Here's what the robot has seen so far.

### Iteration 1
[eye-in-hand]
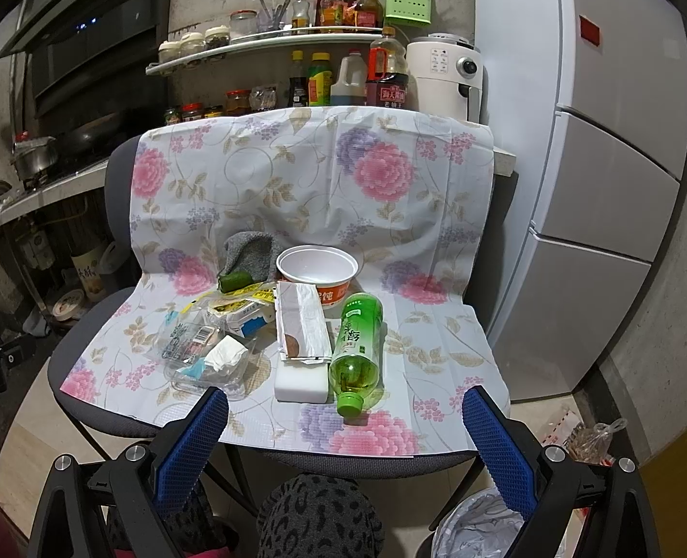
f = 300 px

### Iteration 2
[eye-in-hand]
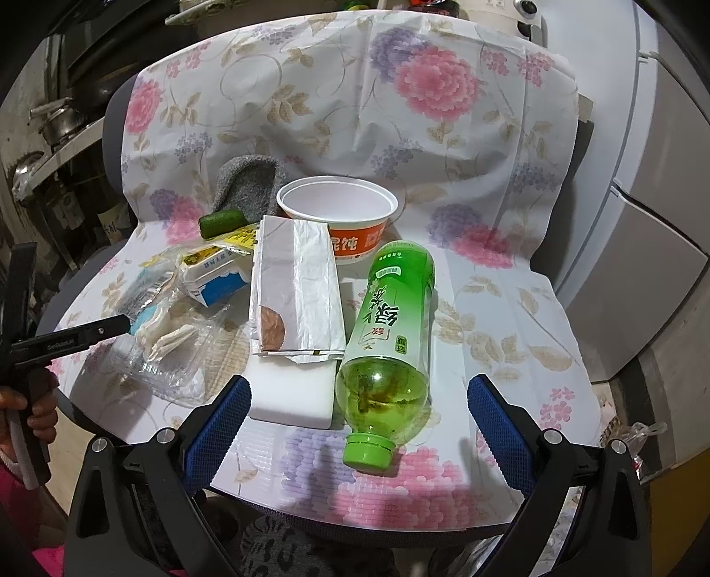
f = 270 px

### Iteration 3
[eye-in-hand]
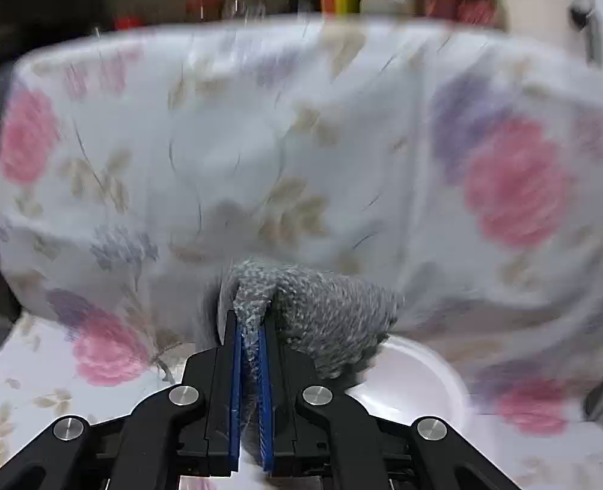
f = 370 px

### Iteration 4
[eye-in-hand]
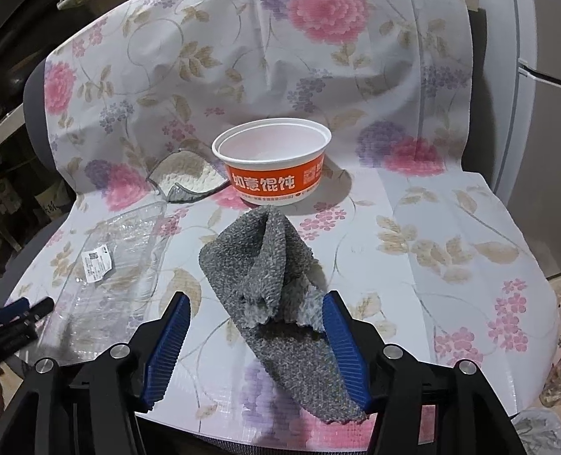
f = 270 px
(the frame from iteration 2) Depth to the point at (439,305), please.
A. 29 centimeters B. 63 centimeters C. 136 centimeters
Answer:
A.
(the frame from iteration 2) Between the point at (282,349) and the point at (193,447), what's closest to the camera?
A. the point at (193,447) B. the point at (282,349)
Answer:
A.
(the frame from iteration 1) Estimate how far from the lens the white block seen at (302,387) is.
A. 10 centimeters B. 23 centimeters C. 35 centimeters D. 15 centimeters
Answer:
C.
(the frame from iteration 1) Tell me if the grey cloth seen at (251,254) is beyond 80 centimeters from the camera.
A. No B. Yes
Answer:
A.
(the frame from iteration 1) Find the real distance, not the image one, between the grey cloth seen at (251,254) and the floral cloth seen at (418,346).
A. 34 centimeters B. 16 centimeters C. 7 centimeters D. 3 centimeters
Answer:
A.
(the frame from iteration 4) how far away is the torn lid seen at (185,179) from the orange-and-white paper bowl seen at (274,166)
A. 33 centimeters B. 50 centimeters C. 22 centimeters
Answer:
C.
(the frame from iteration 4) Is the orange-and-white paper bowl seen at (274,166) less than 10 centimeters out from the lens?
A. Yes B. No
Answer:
B.
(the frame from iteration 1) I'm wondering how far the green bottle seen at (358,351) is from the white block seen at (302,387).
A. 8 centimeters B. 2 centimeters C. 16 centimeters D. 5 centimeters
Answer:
A.
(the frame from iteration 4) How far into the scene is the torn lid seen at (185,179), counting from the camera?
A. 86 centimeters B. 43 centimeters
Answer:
B.
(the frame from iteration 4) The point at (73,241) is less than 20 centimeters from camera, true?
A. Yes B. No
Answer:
B.
